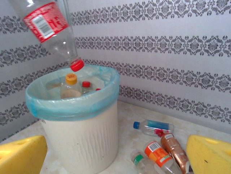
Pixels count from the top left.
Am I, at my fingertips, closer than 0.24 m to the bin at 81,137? No.
